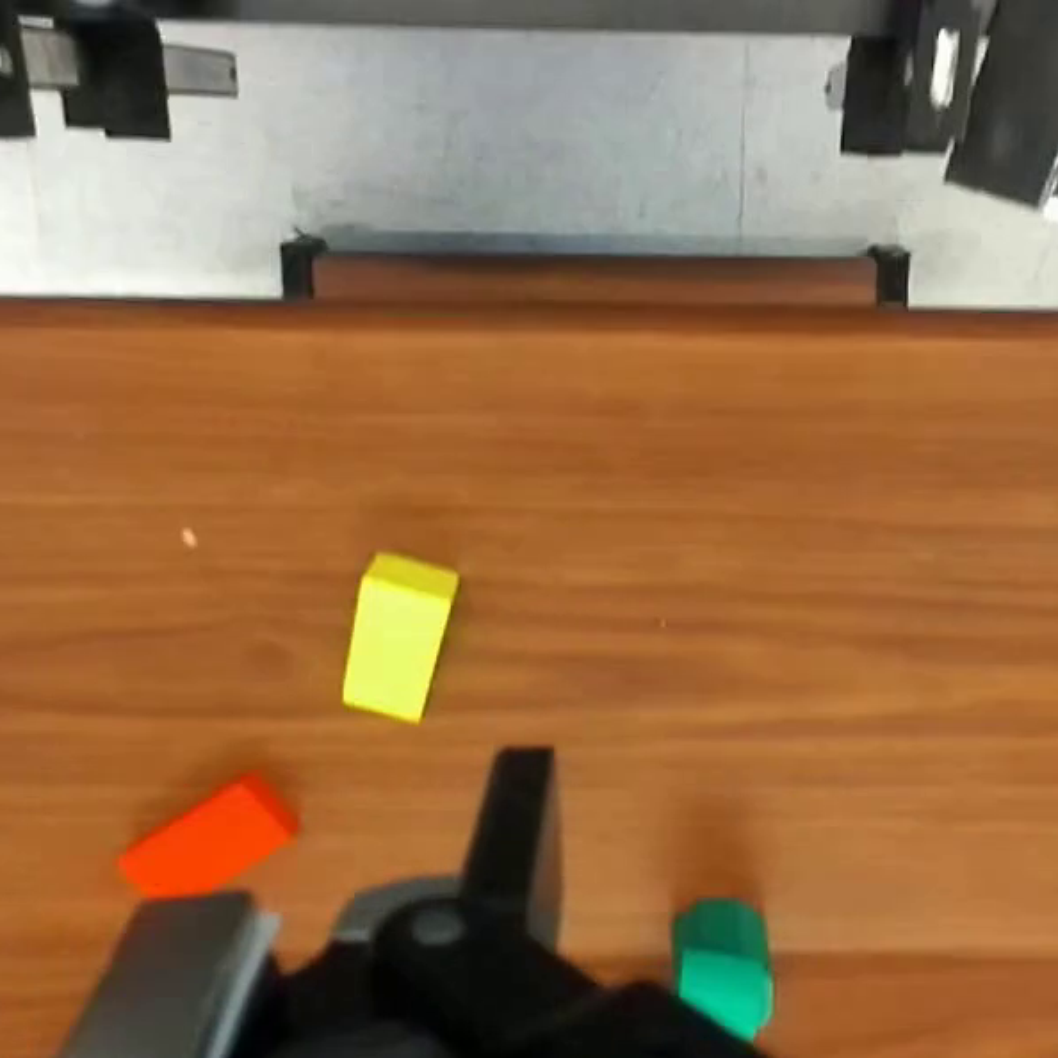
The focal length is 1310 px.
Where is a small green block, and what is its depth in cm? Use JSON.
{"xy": [732, 959], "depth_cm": 47.4}
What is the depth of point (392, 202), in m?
1.17
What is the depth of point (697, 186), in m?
1.16
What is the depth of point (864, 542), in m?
0.46
